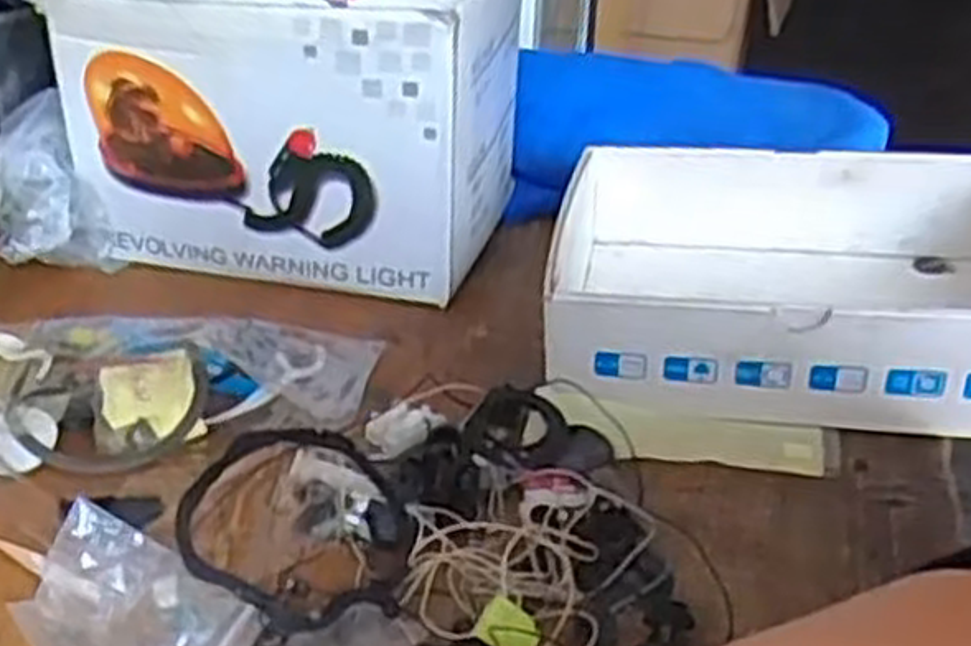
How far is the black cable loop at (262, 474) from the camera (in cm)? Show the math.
Opposite edges: (173, 531), (415, 531)
Actual size ≈ 8.6 cm
Size in pixels = 415 - 173 = 242 px
Focal length ≈ 1210 px
Distance = focal length * actual size / size in pixels = 1210 * 8.6 / 242 = 43.0 cm
